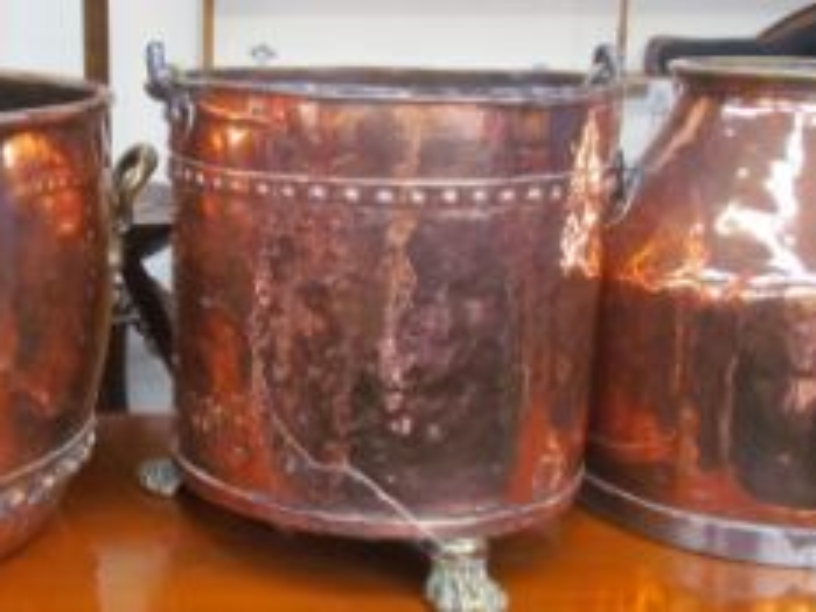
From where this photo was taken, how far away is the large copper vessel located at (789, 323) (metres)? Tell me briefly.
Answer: Roughly 1.34 m.
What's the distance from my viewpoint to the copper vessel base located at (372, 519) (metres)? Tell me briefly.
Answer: Maybe 1.34 m.
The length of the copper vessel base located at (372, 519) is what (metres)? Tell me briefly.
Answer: About 0.25 m.
